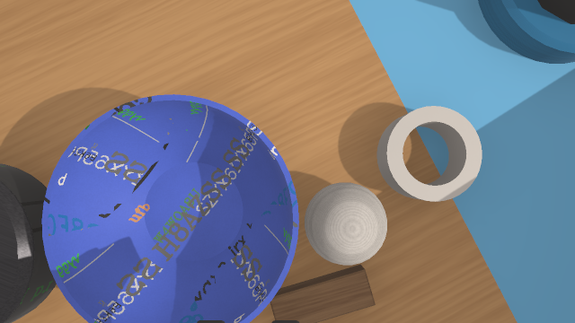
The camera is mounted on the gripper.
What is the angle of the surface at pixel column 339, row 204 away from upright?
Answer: approx. 53 deg
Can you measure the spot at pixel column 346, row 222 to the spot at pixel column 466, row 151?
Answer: approx. 7.5 cm
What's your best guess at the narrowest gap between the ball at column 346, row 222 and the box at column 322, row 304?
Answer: approx. 0.8 cm
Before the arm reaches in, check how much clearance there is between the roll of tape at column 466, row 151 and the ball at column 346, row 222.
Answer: approx. 1.3 cm
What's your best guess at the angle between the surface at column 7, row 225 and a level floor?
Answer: approx. 1 deg
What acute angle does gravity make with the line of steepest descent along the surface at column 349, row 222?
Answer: approx. 81 deg
